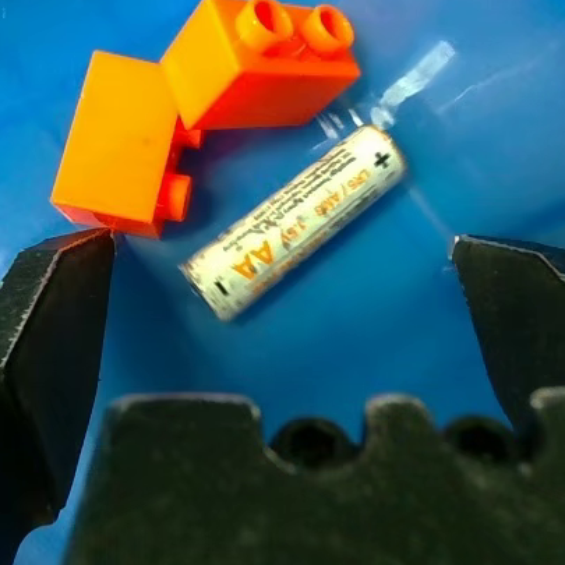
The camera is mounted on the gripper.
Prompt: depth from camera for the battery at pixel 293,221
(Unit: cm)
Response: Approx. 10.1 centimeters

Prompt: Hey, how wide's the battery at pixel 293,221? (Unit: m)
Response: Approx. 0.013 meters

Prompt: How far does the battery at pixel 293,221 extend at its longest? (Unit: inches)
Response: Approx. 1.8 inches

